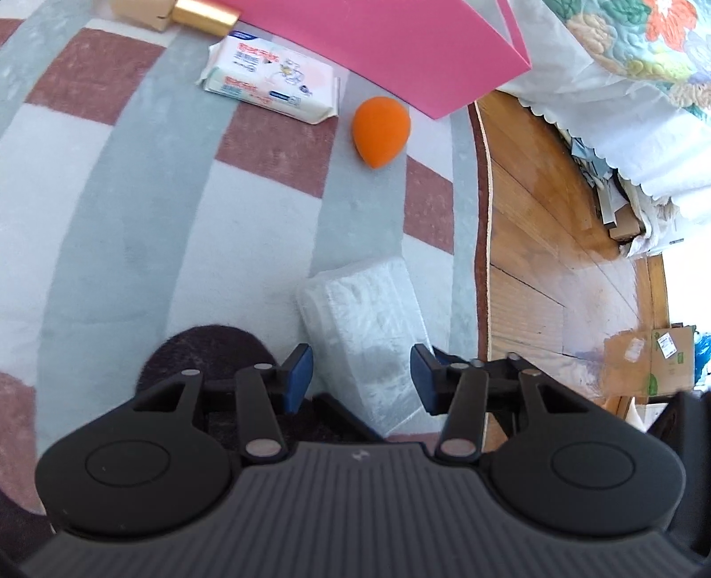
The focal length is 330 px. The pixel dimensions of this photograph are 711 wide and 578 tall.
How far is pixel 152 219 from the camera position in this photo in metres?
0.14

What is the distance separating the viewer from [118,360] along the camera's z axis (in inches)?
4.58

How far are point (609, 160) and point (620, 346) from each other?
1.591 ft

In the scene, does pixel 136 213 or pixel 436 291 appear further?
pixel 436 291

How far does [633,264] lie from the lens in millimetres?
1004

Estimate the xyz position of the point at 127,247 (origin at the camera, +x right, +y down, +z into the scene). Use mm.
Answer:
(-108, -13, 127)

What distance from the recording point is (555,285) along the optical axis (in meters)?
0.40

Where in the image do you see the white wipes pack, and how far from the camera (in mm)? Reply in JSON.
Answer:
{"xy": [271, 78], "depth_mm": 163}

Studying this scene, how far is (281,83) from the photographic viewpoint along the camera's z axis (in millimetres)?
167

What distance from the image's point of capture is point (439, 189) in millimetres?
264

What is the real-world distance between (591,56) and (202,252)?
0.50 metres

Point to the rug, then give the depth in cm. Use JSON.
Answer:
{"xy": [133, 231], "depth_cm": 13.0}

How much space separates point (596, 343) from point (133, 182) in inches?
27.27

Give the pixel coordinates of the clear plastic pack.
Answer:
[365, 329]

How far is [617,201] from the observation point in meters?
0.64

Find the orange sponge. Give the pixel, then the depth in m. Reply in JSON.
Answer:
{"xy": [382, 131], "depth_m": 0.199}

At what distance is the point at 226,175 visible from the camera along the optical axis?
16.3cm

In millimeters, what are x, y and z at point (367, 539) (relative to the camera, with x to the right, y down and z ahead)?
(1, 41, 39)

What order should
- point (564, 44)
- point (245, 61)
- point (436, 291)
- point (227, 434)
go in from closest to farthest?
1. point (227, 434)
2. point (245, 61)
3. point (436, 291)
4. point (564, 44)

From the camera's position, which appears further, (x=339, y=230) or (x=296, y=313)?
(x=339, y=230)

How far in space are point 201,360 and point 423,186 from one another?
0.20 metres
